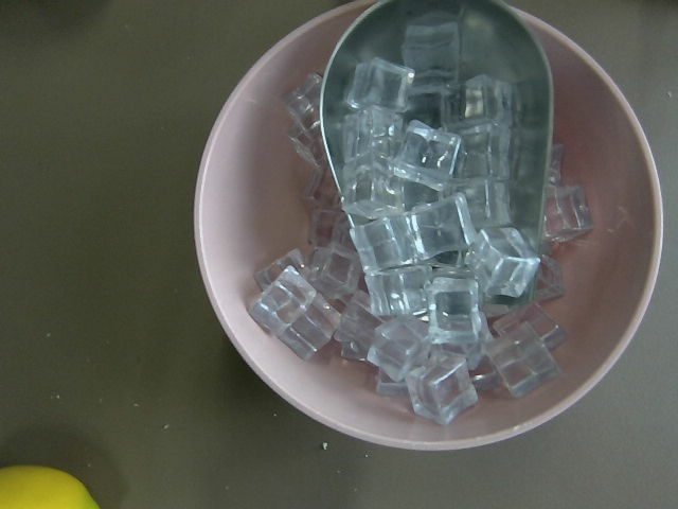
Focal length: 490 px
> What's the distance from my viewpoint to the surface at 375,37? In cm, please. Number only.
22
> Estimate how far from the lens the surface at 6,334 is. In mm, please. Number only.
320
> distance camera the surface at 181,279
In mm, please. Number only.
316
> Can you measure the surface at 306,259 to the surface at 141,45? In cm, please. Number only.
20
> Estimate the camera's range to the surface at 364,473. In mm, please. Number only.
292
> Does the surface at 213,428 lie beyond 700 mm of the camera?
nope
